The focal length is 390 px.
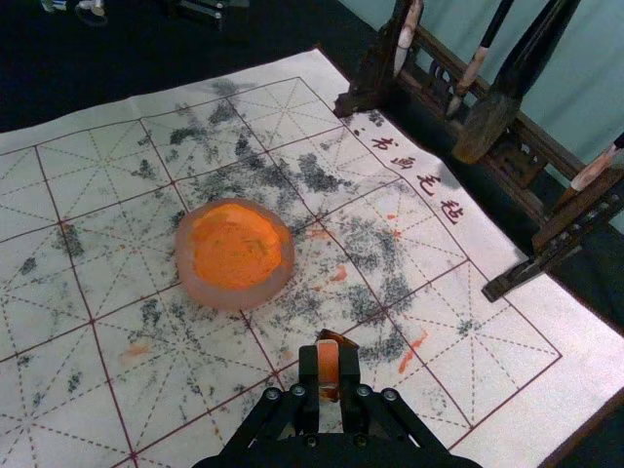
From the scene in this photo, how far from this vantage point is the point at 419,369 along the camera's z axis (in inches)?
11.02

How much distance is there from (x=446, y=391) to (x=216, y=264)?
192mm

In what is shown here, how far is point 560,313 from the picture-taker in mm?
313

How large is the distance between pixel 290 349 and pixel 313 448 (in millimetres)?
183

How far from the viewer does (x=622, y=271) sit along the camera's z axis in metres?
0.343

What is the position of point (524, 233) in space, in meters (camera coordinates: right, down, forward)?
(0.203, -0.001, 0.360)

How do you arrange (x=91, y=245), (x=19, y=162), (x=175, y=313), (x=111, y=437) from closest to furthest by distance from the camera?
(x=111, y=437), (x=175, y=313), (x=91, y=245), (x=19, y=162)

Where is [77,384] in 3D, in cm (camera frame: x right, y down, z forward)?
(-15.4, 10.0, 25.2)

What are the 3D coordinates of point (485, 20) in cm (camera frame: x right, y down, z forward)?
(19.2, -23.4, 41.6)

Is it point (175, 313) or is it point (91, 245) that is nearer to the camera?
point (175, 313)

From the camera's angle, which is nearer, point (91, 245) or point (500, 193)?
point (91, 245)

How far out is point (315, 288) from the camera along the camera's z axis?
306mm

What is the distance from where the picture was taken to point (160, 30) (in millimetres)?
496

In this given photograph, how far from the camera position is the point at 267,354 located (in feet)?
0.900

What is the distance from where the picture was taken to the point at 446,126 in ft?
1.177

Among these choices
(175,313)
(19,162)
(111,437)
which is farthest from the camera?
(19,162)

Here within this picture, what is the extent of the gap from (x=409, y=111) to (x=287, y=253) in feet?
0.825

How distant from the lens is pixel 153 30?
49.4cm

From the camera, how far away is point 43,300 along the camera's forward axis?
11.06 inches

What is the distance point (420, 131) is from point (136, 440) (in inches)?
15.33

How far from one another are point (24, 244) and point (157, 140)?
149mm

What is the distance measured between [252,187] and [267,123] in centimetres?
9.3
